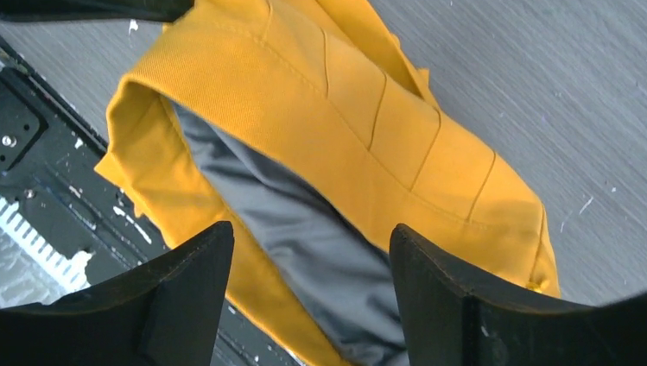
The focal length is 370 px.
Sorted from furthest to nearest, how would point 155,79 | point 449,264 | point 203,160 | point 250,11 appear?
point 203,160
point 250,11
point 155,79
point 449,264

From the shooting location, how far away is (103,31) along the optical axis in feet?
1.116

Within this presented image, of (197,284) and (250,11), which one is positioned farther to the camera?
(250,11)

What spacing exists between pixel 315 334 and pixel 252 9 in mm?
177

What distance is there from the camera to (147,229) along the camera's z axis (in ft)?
1.164

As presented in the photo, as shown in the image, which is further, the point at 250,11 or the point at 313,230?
the point at 313,230

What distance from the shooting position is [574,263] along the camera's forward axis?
325 millimetres

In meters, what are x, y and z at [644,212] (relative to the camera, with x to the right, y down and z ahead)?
(0.270, 0.025, 0.316)

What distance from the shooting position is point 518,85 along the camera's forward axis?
0.315 m

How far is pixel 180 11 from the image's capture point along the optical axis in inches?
6.16

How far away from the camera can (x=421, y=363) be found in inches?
4.21

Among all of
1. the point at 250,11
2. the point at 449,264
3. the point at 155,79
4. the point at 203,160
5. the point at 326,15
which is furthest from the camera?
the point at 326,15

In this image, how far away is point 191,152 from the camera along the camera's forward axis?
0.209 meters

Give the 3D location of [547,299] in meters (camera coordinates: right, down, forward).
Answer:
(0.044, 0.023, 0.074)

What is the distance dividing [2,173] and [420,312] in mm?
425

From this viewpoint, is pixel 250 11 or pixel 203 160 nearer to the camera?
pixel 250 11

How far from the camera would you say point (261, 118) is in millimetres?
149

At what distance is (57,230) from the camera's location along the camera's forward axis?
359 mm

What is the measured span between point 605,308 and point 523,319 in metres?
0.013

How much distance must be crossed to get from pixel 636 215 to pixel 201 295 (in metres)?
0.365

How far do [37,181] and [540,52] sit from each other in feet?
1.553

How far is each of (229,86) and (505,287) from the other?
0.111 meters

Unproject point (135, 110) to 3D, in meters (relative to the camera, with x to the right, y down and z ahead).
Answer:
(-0.084, -0.032, 0.165)
